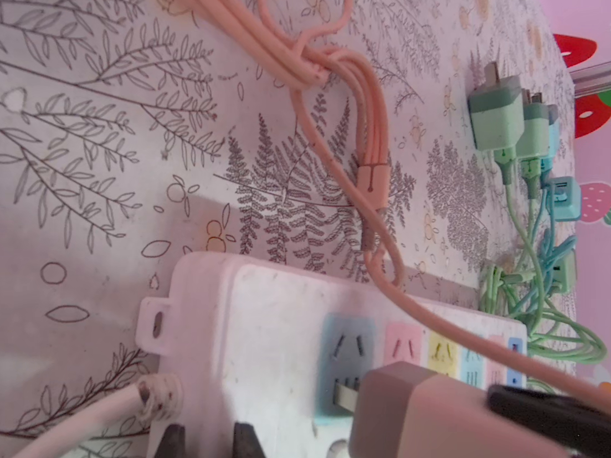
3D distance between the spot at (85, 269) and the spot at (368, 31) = 19.4 cm
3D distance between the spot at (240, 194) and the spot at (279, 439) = 7.8 cm
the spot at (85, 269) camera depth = 9.2 cm
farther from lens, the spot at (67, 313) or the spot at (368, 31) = the spot at (368, 31)
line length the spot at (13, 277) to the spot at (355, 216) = 16.0 cm
